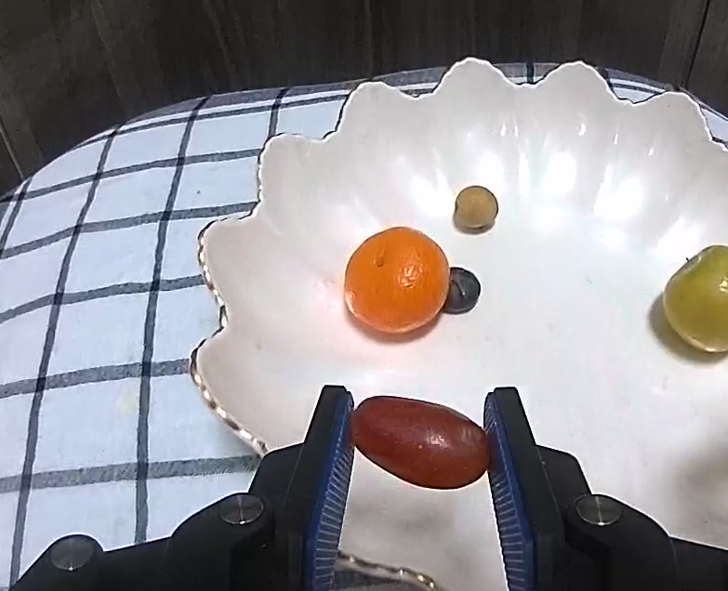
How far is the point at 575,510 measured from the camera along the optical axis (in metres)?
0.08

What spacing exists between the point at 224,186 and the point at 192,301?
0.293 ft

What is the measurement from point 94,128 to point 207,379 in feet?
1.22

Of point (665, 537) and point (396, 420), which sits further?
point (396, 420)

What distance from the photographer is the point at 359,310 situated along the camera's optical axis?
0.24 meters

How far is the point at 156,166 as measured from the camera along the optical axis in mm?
356

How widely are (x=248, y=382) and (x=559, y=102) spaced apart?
22.1 centimetres

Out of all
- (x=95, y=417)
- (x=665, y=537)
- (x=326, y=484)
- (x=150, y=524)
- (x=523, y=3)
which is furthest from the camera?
(x=523, y=3)

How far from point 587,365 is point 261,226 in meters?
0.15

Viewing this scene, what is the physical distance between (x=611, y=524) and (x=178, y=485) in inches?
7.55

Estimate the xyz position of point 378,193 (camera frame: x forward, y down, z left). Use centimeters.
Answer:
(28.6, -5.1, -0.7)

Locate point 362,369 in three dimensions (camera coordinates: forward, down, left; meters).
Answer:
(0.246, 0.032, 0.001)

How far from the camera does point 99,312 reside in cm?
28.0

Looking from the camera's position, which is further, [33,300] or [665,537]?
[33,300]

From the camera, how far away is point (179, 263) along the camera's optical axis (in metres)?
0.30

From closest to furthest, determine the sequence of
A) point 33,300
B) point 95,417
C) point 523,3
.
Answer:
1. point 95,417
2. point 33,300
3. point 523,3

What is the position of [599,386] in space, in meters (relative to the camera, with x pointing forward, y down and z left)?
(0.231, 0.040, -0.101)

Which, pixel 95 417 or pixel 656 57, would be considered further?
pixel 656 57

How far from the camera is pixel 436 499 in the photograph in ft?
0.67

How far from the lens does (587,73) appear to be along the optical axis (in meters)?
0.28

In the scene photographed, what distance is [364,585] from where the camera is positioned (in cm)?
19.3

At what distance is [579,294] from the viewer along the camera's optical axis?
0.865ft

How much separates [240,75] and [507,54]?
27.8 centimetres
